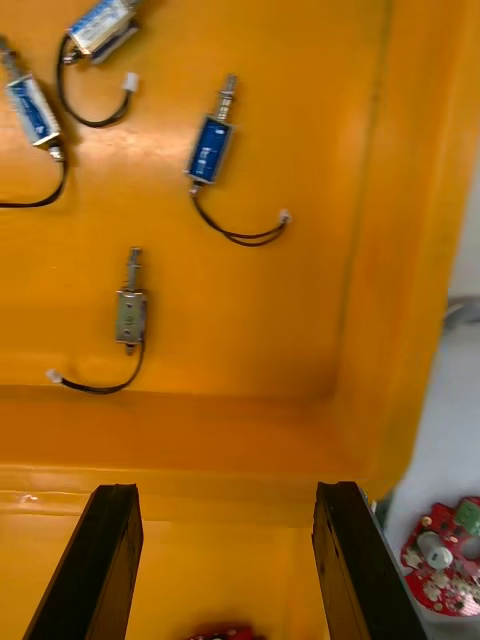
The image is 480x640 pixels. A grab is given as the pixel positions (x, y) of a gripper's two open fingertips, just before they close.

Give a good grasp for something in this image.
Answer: [[101, 299], [167, 307]]

